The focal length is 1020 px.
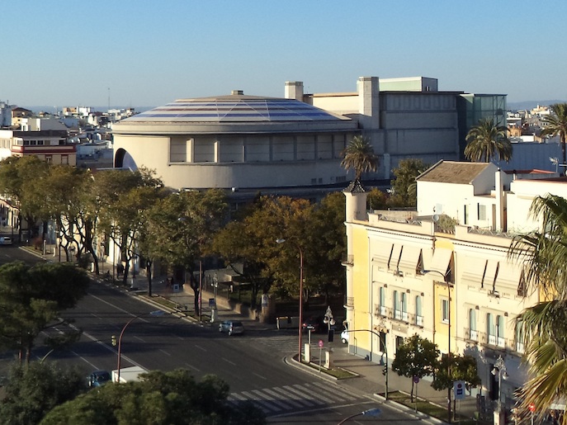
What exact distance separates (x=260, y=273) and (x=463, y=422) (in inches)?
1261

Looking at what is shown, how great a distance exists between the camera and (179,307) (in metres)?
79.5

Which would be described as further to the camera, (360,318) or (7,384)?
(360,318)

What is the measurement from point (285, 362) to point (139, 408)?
100 feet

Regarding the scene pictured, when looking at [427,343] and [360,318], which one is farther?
[360,318]

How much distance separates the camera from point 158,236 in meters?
79.2

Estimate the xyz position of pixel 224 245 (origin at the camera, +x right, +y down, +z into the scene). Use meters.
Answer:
(-4.42, 2.46, 76.18)

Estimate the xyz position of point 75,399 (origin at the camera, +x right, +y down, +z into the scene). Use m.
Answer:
(-6.44, 5.80, 31.68)

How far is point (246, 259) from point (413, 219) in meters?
19.3

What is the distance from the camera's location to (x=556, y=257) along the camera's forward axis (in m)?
14.7

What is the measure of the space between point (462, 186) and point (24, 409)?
35151mm

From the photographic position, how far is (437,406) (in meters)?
50.7

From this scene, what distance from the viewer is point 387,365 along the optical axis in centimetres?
5501

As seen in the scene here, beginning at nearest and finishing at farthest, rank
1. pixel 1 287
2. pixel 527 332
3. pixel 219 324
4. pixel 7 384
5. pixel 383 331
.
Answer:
pixel 527 332 → pixel 7 384 → pixel 1 287 → pixel 383 331 → pixel 219 324

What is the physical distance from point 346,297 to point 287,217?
29.3 ft

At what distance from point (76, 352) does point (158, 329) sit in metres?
8.84

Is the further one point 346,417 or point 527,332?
point 346,417

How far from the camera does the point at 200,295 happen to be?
7568 cm

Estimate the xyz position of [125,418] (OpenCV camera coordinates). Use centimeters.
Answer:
(-467, 612, 3035)

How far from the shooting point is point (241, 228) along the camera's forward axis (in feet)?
254

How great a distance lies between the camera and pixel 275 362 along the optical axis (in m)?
60.7

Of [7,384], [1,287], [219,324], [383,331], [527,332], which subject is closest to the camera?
[527,332]

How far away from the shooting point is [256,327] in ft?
238
